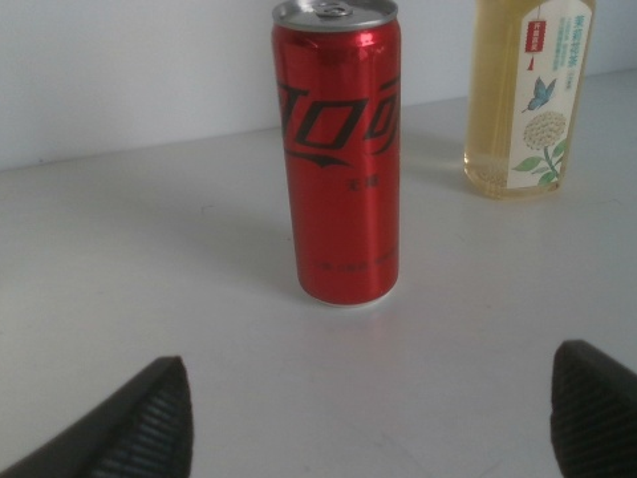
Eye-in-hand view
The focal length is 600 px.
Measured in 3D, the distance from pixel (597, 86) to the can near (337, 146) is 446 millimetres.
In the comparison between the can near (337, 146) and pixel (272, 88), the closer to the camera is the can near (337, 146).
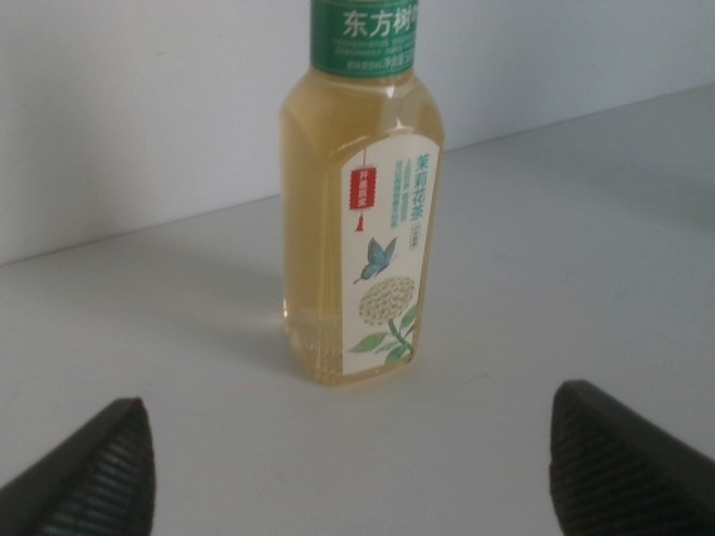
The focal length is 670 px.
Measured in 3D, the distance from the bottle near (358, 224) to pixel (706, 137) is 460 millimetres.
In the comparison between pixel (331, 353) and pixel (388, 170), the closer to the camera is pixel (388, 170).
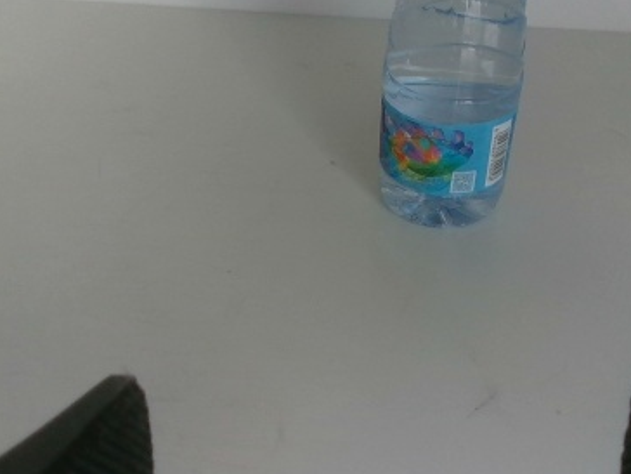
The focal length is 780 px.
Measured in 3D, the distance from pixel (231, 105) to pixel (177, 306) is 188 millimetres.
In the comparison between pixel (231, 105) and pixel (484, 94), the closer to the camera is pixel (484, 94).
